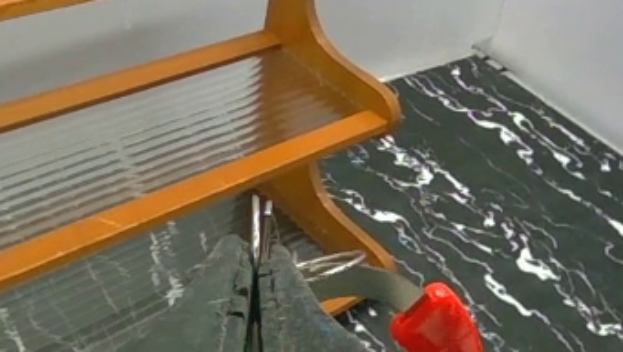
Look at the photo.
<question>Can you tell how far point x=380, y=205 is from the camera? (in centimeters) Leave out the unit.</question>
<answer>75.8</answer>
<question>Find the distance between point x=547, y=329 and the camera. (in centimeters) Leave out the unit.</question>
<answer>67.6</answer>
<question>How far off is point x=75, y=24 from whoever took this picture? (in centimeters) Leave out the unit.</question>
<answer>64.4</answer>
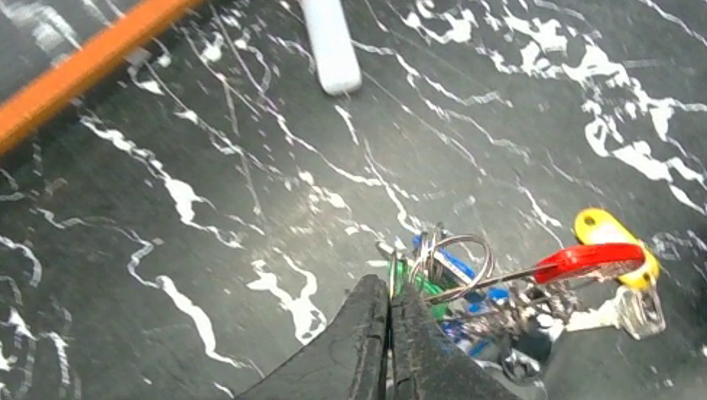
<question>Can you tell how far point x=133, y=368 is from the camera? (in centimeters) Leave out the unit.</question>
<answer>30.6</answer>
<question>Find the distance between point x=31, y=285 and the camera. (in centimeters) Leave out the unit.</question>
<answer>33.2</answer>
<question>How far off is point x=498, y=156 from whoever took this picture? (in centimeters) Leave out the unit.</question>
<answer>33.8</answer>
